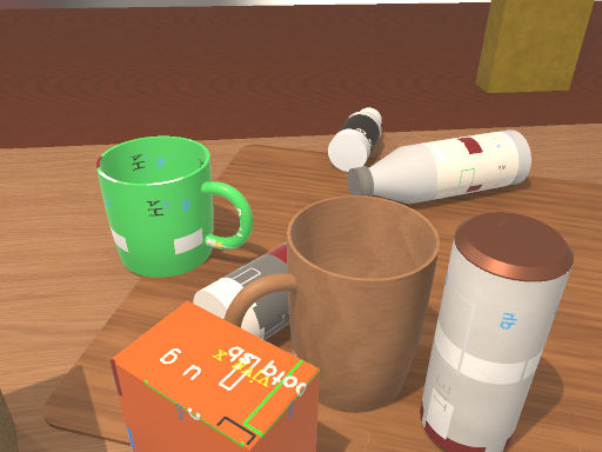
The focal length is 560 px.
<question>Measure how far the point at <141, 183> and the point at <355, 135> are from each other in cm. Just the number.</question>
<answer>22.5</answer>
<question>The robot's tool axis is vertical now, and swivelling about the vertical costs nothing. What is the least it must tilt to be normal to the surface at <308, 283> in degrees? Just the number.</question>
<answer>90</answer>
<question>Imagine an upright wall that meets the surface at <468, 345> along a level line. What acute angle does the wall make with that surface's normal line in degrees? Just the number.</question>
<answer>90</answer>
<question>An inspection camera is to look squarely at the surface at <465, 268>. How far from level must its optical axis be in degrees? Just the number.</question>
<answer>0</answer>
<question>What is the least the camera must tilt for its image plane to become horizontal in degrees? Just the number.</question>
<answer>57</answer>
